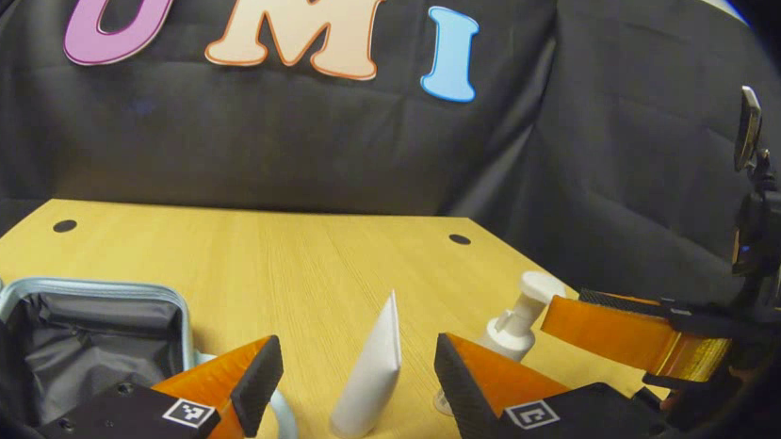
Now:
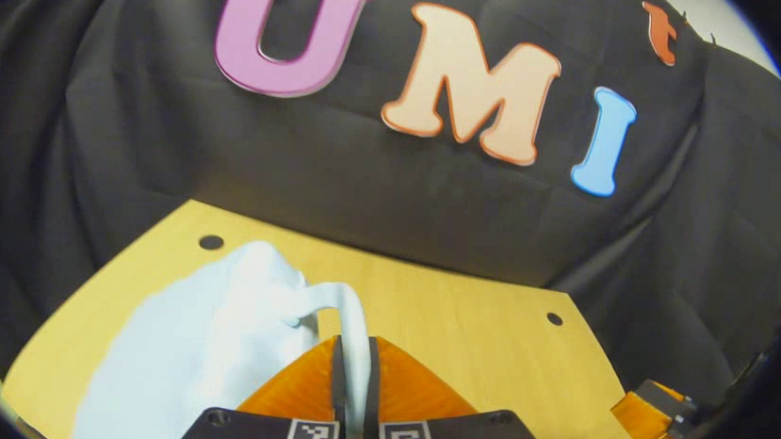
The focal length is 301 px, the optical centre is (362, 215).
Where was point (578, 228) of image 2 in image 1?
[447, 138]
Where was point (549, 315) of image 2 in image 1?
[452, 236]
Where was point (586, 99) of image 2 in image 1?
[421, 18]
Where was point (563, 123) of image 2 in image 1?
[401, 41]
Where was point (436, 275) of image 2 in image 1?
[307, 219]
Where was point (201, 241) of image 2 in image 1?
[55, 227]
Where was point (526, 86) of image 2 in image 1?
[351, 10]
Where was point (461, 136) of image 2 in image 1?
[288, 59]
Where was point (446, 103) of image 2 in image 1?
[268, 33]
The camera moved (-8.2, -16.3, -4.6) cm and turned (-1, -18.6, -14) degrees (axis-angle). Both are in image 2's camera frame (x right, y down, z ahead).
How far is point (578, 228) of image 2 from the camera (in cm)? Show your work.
In image 1: (447, 138)
Lens distortion: too large to triangulate
Depth ≈ 60.6 cm
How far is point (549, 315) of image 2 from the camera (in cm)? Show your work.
In image 1: (452, 236)
Lens distortion: too large to triangulate
Depth ≈ 61.6 cm
